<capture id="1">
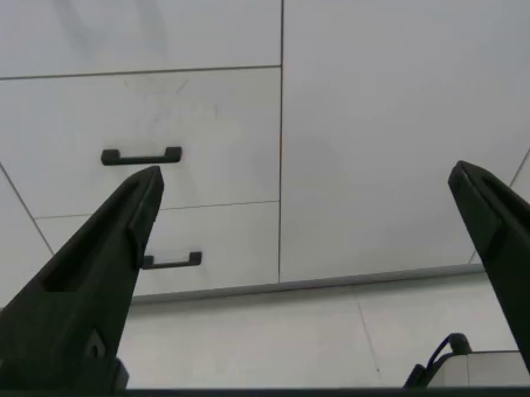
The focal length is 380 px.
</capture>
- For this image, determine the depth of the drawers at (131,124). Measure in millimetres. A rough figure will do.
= 490
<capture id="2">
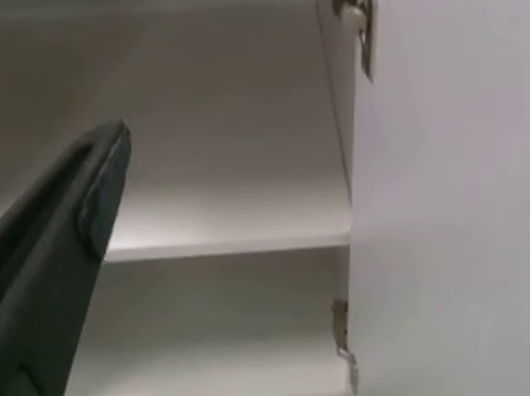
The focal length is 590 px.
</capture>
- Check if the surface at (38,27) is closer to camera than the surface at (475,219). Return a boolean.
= False
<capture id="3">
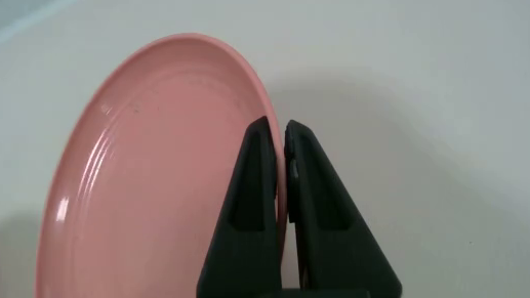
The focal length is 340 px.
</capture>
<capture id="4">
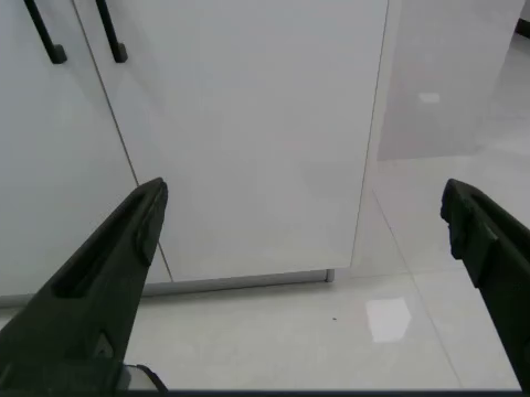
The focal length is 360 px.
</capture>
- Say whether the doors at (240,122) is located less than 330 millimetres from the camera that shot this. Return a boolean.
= False
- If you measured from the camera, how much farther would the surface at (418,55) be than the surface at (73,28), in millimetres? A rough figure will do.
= 597
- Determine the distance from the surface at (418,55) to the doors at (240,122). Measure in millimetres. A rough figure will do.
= 776
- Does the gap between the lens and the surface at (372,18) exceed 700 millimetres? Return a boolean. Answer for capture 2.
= False
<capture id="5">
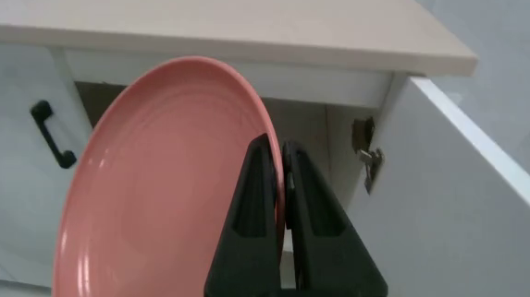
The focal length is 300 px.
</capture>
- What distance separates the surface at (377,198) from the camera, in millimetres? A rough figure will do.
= 325
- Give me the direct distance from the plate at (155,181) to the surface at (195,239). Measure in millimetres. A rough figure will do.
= 45
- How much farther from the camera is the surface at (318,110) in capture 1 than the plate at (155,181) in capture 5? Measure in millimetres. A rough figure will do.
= 326
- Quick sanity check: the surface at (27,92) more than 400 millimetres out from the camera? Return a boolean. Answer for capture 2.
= True
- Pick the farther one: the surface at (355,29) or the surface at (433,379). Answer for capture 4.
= surface at (433,379)
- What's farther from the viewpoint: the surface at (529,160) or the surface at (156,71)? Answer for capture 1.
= surface at (529,160)
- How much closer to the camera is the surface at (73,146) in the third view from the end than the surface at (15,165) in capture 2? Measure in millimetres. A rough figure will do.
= 447
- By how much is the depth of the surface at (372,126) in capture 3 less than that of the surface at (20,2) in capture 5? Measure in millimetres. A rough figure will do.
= 178
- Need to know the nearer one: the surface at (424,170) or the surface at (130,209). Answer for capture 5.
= surface at (130,209)
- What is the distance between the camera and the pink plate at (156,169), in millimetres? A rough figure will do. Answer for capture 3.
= 173
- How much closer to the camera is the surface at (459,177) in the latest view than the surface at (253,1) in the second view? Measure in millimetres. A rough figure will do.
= 644
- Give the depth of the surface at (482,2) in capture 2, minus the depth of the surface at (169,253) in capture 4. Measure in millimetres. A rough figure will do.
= -511
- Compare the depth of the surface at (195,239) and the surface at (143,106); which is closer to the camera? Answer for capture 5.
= surface at (195,239)
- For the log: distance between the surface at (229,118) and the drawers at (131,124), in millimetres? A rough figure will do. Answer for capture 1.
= 124
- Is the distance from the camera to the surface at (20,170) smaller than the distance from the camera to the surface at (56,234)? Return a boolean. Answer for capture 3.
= False
